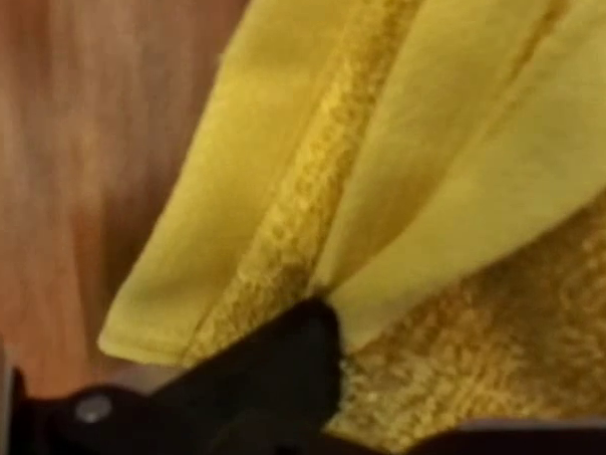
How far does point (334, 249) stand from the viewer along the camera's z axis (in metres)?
0.125

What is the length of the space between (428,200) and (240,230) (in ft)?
0.111

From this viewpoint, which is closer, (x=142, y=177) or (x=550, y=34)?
(x=550, y=34)

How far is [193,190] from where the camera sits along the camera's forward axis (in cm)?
12.6

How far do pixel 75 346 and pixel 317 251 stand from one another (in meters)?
0.056

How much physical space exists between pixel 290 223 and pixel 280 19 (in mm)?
34

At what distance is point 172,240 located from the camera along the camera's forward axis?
13.0cm

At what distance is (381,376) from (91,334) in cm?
5.8

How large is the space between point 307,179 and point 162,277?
3.2 centimetres

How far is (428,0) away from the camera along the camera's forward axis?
0.350ft

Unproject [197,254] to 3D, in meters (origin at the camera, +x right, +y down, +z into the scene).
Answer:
(-0.018, 0.005, 0.132)

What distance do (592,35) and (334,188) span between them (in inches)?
1.85

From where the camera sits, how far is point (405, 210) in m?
0.121

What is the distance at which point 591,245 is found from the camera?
114mm

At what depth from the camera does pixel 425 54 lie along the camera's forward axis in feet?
0.359

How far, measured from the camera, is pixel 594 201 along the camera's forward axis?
11.2 cm

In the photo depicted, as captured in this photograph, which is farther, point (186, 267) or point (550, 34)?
point (186, 267)

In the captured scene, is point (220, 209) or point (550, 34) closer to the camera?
point (550, 34)

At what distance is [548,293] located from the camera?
11.9 centimetres

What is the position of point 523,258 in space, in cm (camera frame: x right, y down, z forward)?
(3.6, 0.5, 12.0)

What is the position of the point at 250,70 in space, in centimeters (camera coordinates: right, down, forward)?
(-0.8, -2.5, 11.7)
